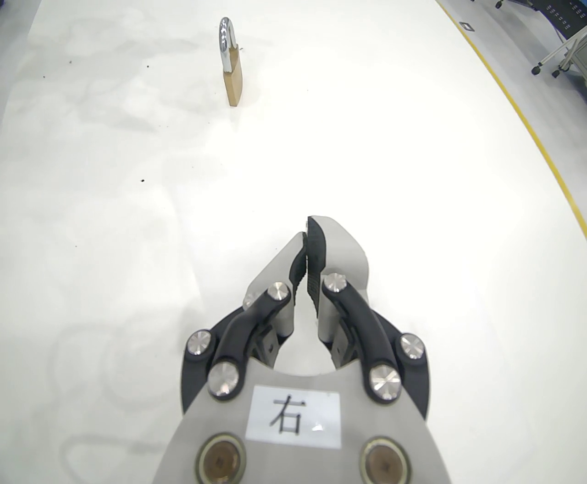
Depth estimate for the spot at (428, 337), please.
17.0cm

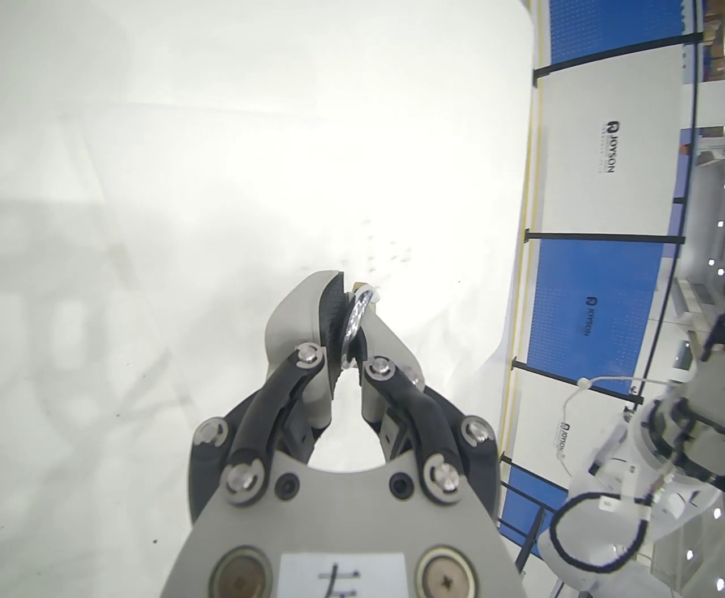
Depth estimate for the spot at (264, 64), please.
14.1cm

